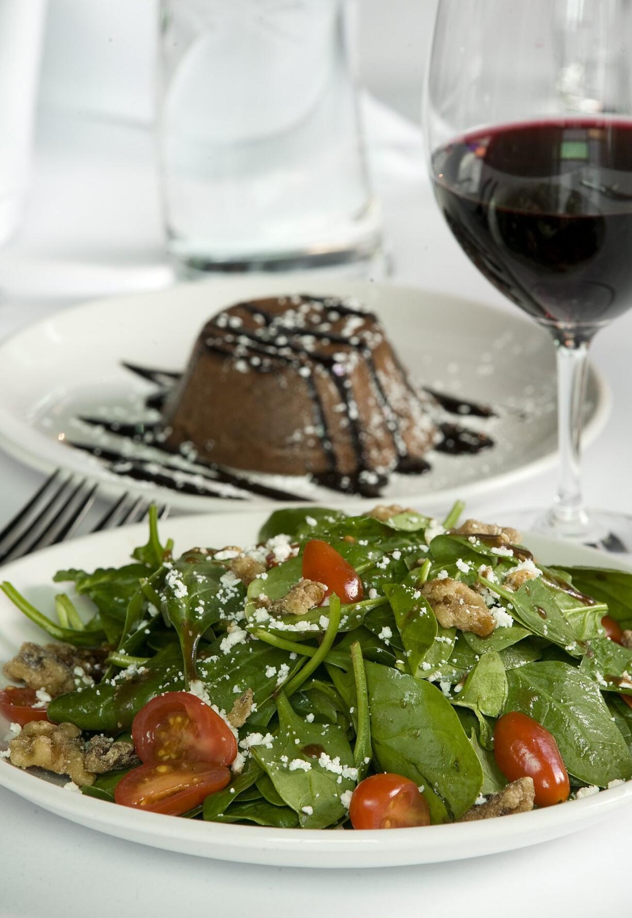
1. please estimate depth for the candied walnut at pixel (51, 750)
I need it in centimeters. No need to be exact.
42 centimeters
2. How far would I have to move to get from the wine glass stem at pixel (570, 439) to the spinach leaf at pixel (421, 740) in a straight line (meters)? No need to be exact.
0.17 meters
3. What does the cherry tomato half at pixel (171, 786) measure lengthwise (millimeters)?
26 millimeters
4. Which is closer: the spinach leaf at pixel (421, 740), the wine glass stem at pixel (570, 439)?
The spinach leaf
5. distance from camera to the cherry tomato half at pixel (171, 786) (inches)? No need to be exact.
16 inches
